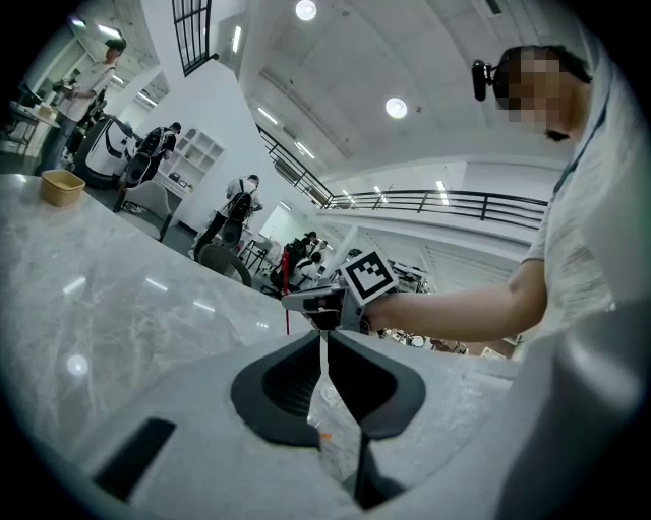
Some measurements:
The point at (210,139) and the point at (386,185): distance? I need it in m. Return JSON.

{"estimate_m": 6.486}

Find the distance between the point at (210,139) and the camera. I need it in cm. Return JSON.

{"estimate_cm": 224.1}

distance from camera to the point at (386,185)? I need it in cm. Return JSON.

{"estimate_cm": 627.1}

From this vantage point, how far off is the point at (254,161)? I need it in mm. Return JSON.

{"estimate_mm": 3012}

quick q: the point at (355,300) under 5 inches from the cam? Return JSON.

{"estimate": false}

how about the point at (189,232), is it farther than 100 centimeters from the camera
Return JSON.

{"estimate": true}

